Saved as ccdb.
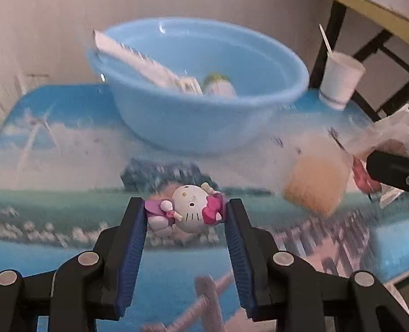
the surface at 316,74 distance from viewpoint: 75 centimetres
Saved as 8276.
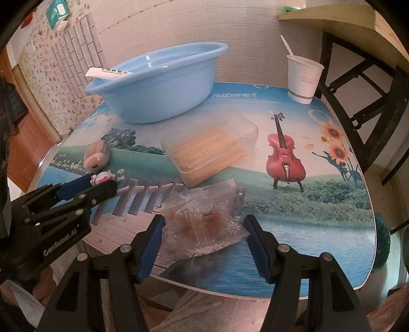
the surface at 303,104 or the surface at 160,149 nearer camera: The surface at 160,149
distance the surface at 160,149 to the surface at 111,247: 13 centimetres
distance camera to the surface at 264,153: 17 centimetres
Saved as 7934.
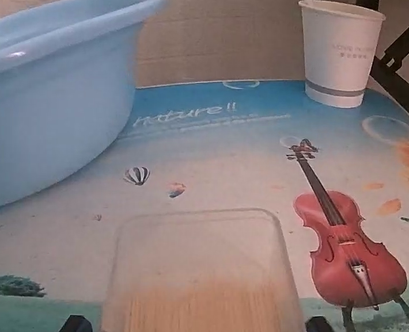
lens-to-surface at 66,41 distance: 13 centimetres
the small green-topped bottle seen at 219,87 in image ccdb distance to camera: 33 centimetres
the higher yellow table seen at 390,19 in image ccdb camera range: 29 centimetres
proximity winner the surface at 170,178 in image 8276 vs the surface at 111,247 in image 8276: The surface at 111,247 in image 8276
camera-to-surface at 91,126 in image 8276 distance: 29 centimetres
